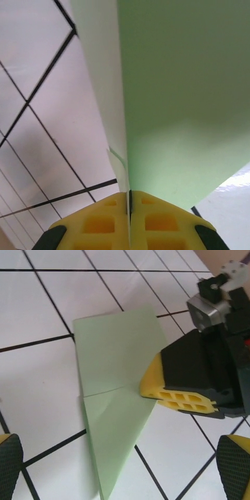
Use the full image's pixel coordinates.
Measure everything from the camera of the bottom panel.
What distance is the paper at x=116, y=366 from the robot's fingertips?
17.9 centimeters
